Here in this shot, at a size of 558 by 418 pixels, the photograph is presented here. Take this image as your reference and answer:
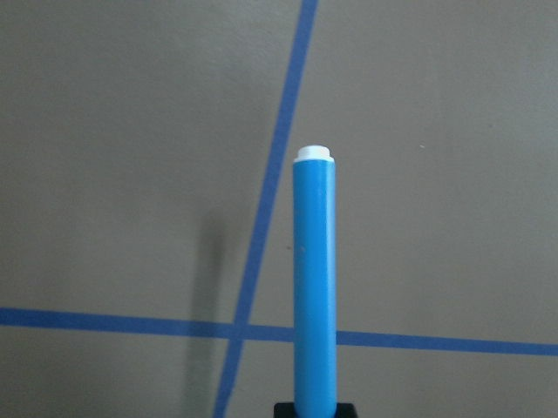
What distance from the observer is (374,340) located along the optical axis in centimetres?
28.5

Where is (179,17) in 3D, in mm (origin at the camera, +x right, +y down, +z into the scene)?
(-56, -107, 226)

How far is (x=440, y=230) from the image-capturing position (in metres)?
0.292

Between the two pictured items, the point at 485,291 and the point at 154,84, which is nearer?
the point at 154,84

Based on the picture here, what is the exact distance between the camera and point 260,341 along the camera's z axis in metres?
0.259

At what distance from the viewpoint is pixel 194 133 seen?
23.4cm

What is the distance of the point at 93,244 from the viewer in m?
0.224

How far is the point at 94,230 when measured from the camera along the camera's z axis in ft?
0.734

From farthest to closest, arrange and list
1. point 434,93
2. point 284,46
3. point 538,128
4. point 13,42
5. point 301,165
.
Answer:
point 538,128, point 434,93, point 284,46, point 13,42, point 301,165

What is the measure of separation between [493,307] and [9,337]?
32.8 centimetres

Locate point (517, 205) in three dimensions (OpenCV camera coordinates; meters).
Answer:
(0.184, -0.002, 0.310)

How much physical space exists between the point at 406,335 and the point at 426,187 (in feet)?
0.356

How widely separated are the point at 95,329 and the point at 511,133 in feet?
1.030

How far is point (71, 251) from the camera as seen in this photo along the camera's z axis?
22.1 cm

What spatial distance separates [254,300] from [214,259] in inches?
1.48

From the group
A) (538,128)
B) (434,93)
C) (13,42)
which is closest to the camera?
(13,42)

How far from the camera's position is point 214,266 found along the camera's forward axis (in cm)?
24.5

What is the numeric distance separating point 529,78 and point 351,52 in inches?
5.83

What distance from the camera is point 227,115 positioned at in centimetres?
23.9

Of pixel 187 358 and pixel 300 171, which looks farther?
pixel 187 358

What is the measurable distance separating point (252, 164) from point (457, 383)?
234mm

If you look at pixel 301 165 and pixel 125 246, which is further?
pixel 125 246

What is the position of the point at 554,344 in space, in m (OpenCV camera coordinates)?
(0.232, 0.116, 0.337)
